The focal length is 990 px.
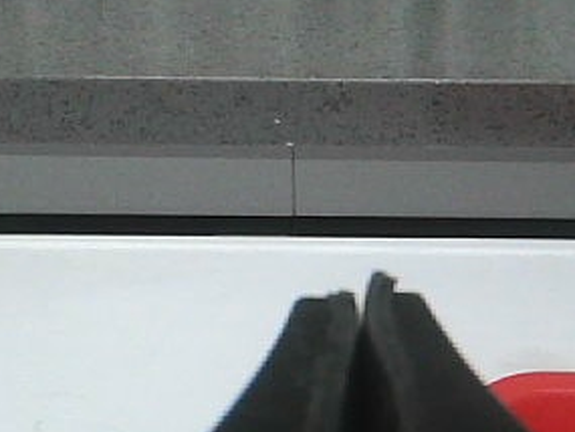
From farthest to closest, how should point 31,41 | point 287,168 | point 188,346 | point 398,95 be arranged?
point 31,41 > point 287,168 > point 398,95 > point 188,346

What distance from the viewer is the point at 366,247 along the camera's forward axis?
1.854 ft

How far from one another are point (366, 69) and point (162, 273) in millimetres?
157

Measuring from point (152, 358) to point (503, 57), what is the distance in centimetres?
26.0

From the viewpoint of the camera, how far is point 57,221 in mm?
601

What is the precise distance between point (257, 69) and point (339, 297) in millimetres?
437

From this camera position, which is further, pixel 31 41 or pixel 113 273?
pixel 31 41

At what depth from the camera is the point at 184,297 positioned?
1.715ft

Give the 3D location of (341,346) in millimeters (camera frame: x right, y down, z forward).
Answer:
(6, 14, 108)

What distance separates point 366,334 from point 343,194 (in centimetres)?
46.2

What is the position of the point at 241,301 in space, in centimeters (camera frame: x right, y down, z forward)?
(-2.4, 4.4, 51.7)

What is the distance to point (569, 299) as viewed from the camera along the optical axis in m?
0.51

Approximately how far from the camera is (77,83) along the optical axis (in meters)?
0.55

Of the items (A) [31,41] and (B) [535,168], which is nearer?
(B) [535,168]

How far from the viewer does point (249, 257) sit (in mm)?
558

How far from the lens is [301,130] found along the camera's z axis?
0.55m

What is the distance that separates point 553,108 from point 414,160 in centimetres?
8.3

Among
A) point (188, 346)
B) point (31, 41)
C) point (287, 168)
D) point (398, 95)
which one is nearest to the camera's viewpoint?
point (188, 346)

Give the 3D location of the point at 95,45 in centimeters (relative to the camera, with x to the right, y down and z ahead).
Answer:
(-11.6, -10.3, 60.3)

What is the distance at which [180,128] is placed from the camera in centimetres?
55.2

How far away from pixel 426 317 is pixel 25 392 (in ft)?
1.22

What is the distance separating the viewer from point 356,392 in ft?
0.35

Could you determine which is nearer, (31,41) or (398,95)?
(398,95)
